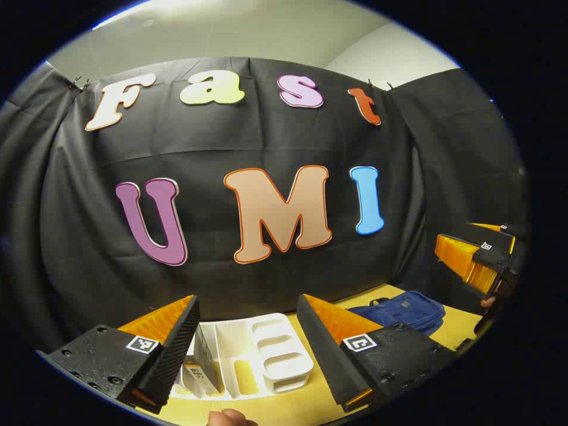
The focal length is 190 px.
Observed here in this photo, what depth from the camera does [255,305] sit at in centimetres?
62.7

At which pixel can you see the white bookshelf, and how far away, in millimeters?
(277,354), 303 millimeters

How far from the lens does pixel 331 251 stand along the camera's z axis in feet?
2.31

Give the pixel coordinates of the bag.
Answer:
(402, 311)

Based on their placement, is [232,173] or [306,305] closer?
[306,305]

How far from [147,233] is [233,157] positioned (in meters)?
0.40

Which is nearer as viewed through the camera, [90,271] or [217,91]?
[90,271]

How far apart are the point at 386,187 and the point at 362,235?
0.899ft

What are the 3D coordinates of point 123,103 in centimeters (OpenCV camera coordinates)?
(-63.1, -54.6, 44.9)

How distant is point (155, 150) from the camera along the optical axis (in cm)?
49.6

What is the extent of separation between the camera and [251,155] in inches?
22.85

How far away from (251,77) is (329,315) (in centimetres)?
87.1

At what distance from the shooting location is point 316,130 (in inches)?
25.52

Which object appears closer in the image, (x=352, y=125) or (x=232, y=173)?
(x=232, y=173)

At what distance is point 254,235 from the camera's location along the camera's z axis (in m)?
0.58

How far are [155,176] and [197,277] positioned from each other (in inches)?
16.10

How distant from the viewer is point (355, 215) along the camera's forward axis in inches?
28.70

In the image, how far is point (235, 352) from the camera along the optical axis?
1.297ft

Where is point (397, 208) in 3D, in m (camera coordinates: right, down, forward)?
(0.555, -0.027, 0.798)
